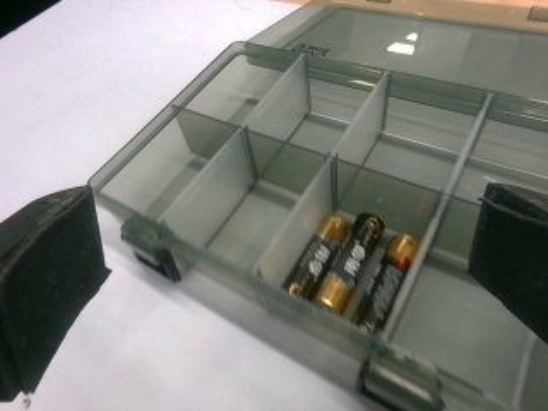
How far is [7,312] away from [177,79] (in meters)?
0.263

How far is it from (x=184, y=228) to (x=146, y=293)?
41mm

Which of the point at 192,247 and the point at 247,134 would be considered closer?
the point at 192,247

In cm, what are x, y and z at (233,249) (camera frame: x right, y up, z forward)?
(-2.1, -2.2, 19.0)

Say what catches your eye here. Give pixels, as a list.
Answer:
- box (178,184)

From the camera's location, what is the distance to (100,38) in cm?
35.2

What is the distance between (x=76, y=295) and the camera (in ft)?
0.243

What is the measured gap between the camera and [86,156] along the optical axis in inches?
9.85

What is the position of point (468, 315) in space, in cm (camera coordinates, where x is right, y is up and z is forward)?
(8.0, -4.5, 15.6)

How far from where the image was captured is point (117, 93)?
0.956 feet

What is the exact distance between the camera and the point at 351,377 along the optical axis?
0.147 m

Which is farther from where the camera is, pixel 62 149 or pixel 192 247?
pixel 62 149

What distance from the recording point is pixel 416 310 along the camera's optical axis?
0.525 feet

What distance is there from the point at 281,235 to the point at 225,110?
0.403 ft

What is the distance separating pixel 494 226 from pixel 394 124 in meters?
0.153

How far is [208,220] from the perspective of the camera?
0.605ft

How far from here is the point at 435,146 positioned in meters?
0.212

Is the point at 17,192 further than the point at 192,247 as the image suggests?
Yes
